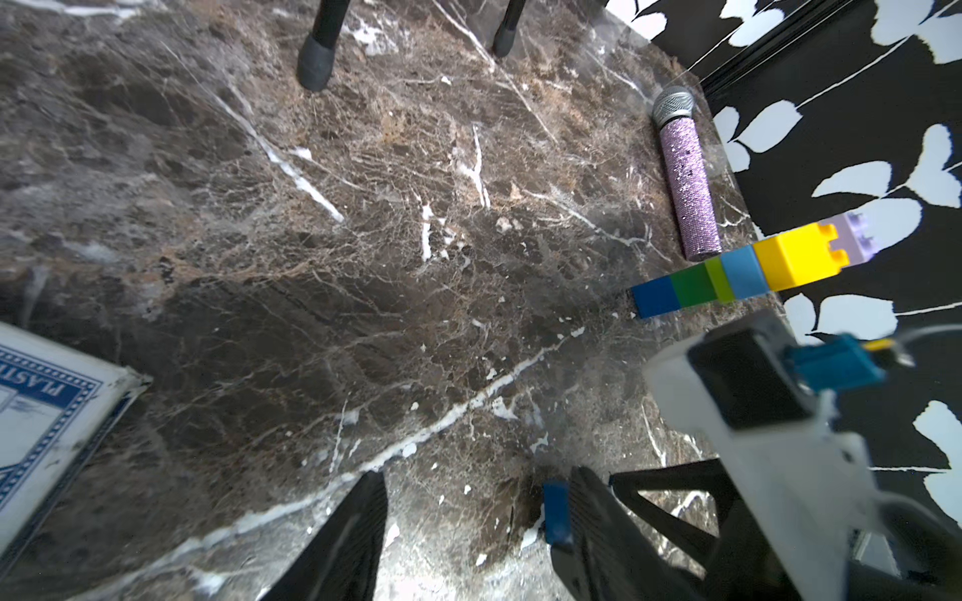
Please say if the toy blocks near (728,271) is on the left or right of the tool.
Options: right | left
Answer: right
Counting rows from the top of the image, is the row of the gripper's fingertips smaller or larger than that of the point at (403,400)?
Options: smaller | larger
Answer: larger
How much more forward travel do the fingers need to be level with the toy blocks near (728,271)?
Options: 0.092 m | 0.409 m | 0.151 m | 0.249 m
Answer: 0.151 m
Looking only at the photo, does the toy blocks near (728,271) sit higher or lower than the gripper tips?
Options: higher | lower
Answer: higher
